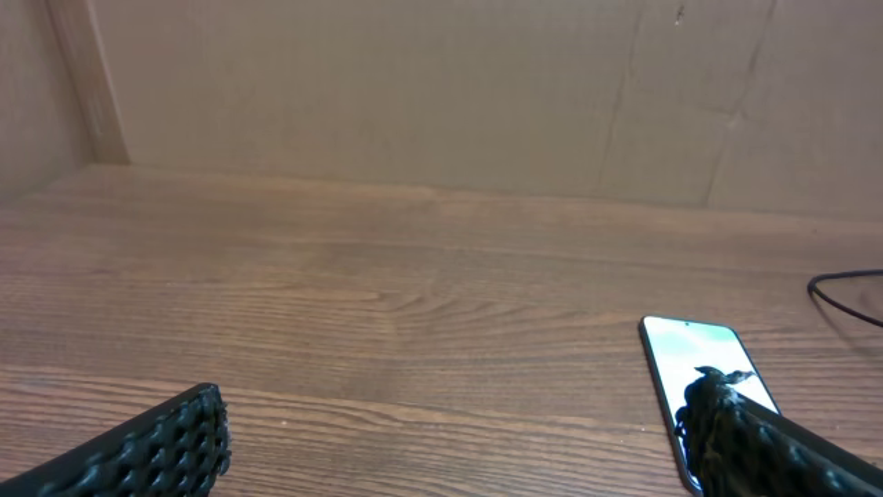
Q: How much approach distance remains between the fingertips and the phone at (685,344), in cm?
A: 21.3 cm.
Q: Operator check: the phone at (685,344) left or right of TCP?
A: Right.
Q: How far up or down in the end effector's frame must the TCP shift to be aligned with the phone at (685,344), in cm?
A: Down: 15.0 cm.
